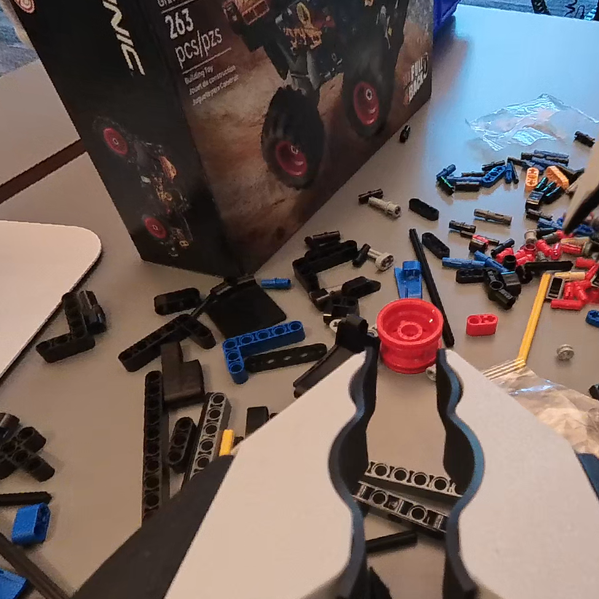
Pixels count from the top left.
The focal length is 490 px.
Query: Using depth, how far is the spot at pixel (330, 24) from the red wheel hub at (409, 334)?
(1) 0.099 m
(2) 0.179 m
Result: 2
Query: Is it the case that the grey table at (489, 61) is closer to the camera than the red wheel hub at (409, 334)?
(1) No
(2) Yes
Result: 1
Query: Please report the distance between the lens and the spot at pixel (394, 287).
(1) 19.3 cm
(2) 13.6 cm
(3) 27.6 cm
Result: 3
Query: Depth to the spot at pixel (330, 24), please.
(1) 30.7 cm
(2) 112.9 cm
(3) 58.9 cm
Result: 1
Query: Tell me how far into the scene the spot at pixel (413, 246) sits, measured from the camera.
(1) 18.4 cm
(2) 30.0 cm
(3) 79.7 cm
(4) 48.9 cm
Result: 2
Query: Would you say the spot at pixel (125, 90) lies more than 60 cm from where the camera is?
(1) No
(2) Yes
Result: 1
